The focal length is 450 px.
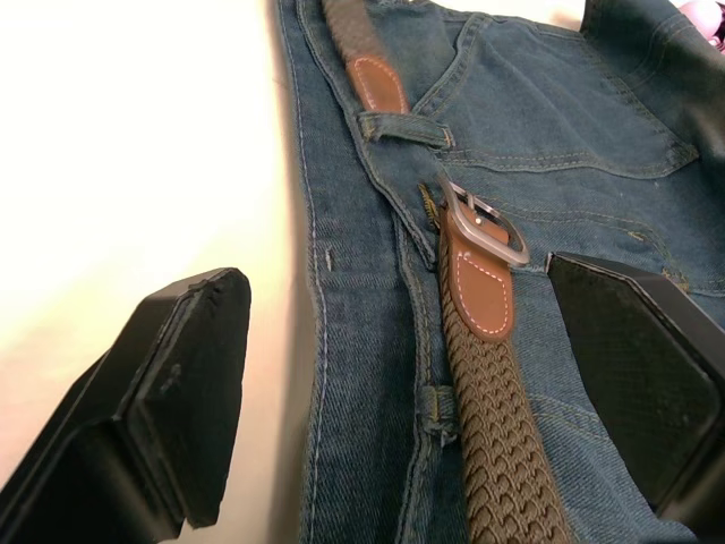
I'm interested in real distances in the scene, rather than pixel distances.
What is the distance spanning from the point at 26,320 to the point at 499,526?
0.448 feet

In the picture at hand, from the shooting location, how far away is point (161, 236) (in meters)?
0.156

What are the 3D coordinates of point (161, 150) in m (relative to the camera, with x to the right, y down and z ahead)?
(-0.078, -0.046, 0.176)

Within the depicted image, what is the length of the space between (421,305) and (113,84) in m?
0.157

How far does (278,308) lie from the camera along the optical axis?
15.6 centimetres

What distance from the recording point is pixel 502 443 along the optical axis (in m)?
0.117

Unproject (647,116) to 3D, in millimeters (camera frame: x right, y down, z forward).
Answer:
(203, -107, 313)

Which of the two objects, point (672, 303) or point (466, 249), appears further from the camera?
point (466, 249)

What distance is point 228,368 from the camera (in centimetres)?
8.2

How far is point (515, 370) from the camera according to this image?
0.475 ft

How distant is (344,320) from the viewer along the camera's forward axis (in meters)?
0.144

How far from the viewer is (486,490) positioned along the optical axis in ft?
0.345

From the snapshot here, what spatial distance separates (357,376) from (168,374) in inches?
3.17

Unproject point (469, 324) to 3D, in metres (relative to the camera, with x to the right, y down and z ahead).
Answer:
(0.035, 0.018, 0.145)

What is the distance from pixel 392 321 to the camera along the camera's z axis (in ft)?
0.493

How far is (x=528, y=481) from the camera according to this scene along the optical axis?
11.2cm

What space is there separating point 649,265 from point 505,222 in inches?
3.77

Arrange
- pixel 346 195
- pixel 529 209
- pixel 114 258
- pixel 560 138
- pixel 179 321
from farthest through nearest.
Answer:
1. pixel 560 138
2. pixel 529 209
3. pixel 346 195
4. pixel 114 258
5. pixel 179 321

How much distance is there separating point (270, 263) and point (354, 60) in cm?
12.1

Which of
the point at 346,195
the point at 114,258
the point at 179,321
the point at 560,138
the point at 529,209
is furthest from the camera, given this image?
the point at 560,138

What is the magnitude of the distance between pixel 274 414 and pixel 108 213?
0.090 meters

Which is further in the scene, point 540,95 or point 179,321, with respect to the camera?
point 540,95
